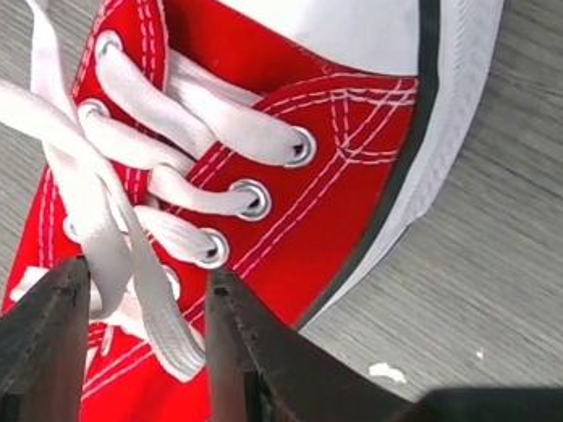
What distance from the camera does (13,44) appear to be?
0.722 feet

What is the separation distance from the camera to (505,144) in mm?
174

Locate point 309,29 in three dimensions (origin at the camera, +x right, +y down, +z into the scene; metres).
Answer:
(0.005, -0.035, 0.136)

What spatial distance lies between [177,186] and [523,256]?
86 millimetres

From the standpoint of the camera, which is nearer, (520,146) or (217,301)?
(217,301)

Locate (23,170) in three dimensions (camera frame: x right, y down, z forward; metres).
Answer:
(-0.093, -0.015, 0.240)

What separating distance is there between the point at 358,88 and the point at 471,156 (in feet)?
0.17

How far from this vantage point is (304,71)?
0.14 metres

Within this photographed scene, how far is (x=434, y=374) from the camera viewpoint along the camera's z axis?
0.21 meters

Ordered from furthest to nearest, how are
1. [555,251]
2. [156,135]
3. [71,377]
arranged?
[555,251] > [156,135] > [71,377]

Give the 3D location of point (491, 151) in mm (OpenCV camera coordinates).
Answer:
(48, -14, 176)

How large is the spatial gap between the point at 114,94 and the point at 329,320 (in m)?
0.10

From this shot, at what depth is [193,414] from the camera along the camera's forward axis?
20.1 centimetres

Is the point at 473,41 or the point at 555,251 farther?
the point at 555,251

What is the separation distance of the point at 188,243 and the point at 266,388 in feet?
0.28

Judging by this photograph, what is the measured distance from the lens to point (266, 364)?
3.47 inches

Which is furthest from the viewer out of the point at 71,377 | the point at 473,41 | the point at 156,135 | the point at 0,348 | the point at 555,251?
the point at 555,251

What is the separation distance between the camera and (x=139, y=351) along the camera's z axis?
174 mm

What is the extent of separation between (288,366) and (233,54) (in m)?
0.08

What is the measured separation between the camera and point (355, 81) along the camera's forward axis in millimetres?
138

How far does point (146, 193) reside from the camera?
0.17 m

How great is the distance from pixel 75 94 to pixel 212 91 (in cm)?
3.8

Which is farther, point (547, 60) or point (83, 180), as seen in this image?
point (547, 60)
